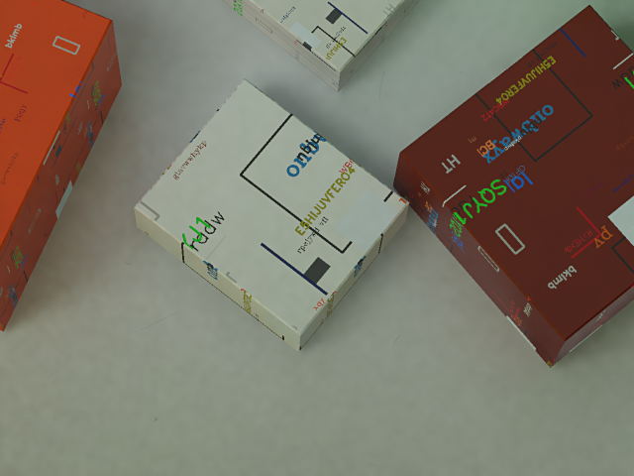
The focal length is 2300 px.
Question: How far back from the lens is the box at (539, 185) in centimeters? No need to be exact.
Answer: 94 centimeters.

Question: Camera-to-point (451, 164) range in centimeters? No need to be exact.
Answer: 94 centimeters.

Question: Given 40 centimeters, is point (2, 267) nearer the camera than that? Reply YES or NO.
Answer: NO.

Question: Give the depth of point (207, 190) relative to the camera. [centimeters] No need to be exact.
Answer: 95 centimeters.

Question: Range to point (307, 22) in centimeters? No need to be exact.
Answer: 98 centimeters.

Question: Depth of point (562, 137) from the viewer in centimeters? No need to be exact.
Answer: 94 centimeters.

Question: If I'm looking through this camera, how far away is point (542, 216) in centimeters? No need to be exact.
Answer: 93 centimeters.

